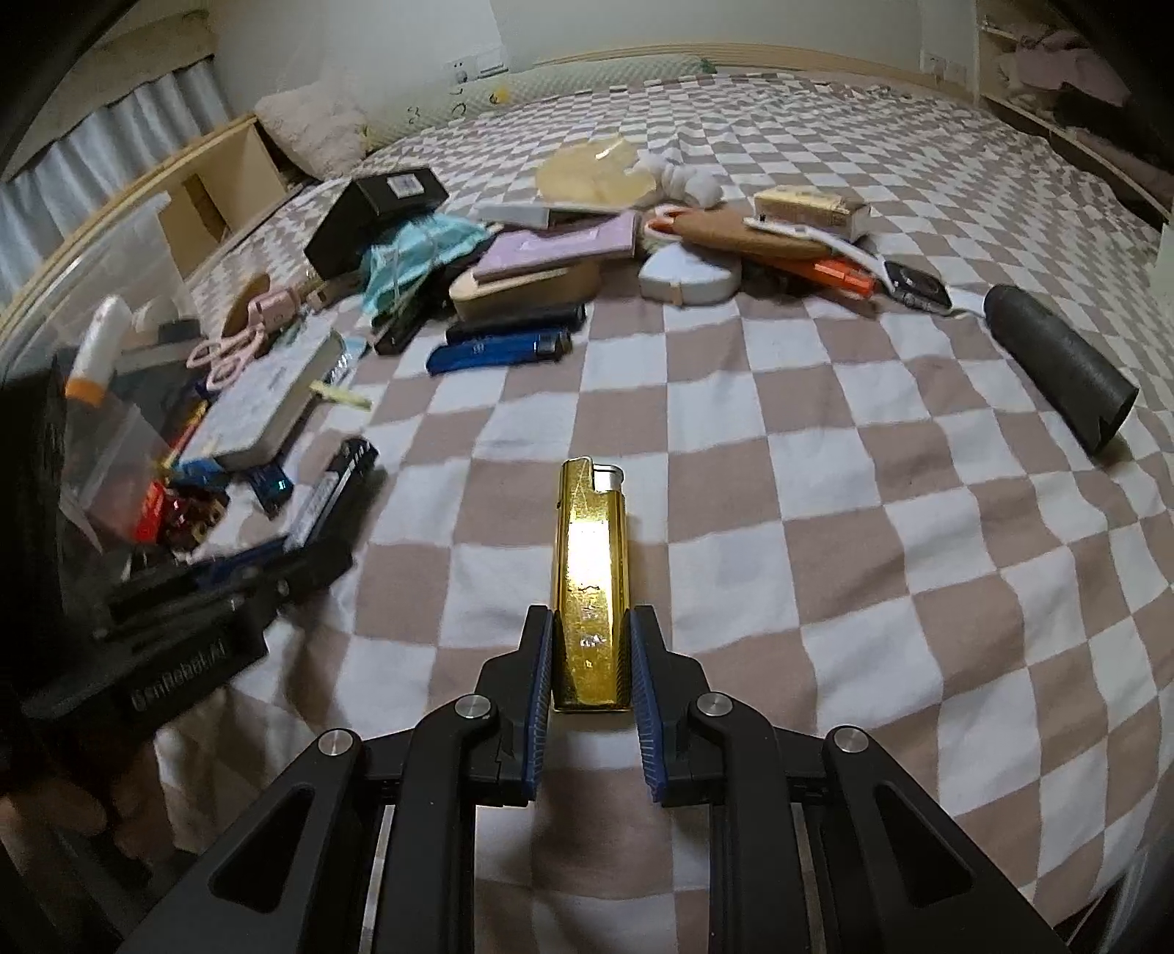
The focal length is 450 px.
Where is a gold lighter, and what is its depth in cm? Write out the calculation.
Position in the image: (591, 573)
Opposite edges: (553, 584), (629, 583)
Apparent span = √((629 - 553)² + (584 - 583)²) = 76 px
Physical span ≈ 2.0 cm
Depth = focal length · physical span / apparent span = 450 · 2.0 / 76 = 11.8 cm
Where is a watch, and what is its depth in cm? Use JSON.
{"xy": [914, 283], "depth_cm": 19.0}
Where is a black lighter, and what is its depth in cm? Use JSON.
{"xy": [334, 492], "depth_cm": 16.8}
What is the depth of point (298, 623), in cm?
15.6
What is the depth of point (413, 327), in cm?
26.4
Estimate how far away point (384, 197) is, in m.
0.272
